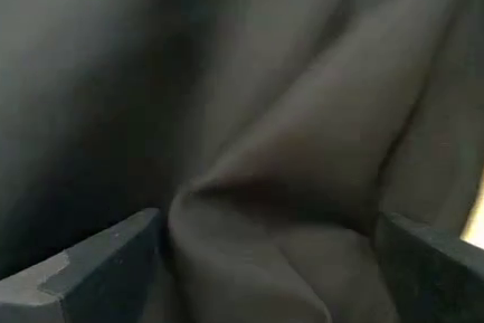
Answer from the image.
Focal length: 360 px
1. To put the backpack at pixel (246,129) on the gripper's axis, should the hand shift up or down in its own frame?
Up.
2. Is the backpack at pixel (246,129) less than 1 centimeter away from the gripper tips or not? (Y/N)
N.
